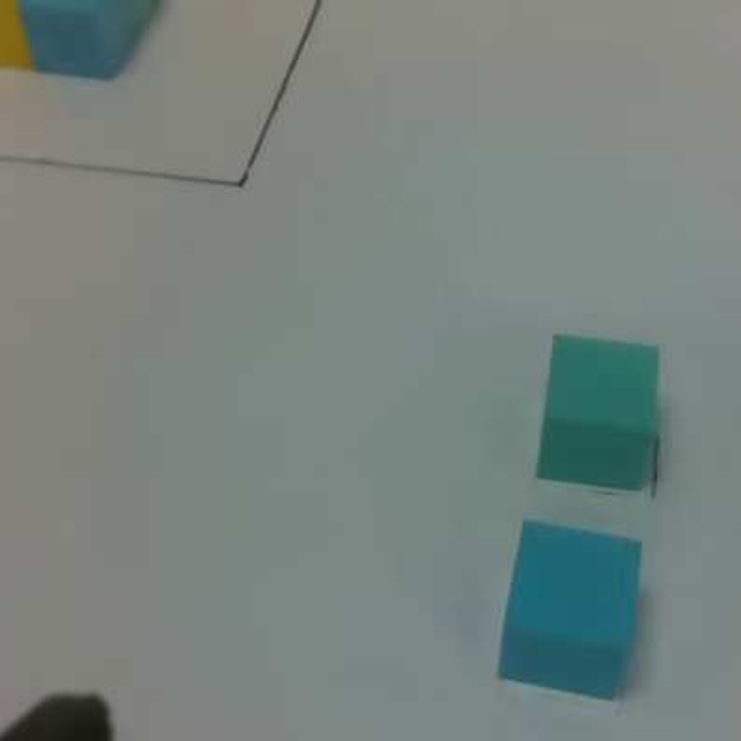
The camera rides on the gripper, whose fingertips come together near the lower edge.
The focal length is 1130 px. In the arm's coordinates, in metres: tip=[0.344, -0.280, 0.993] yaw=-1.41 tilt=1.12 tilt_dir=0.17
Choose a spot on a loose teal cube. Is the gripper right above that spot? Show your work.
Loose teal cube: pixel (600, 413)
Spot straight below the gripper: below the image
Error right in the image ≈ 0.062 m
Error up in the image ≈ 0.222 m
Image right, in the arm's axes = (cos(yaw), sin(yaw)) = (cos(-1.41), sin(-1.41)) = (0.160, -0.987)
Image up, in the arm's axes = (-sin(yaw), cos(yaw)) = (0.987, 0.160)
Move = error right · image right + error up · image up = 0.062 · (0.160, -0.987) + 0.222 · (0.987, 0.160) = (0.229, -0.026) m
Target = tip + move = (0.344, -0.280) + (0.229, -0.026) = (0.573, -0.306) m
Length of the move = √(0.229² + (-0.026)²) = 0.230 m
Lined up (within 0.02 m)? 0.230 ≥ 0.02, so no
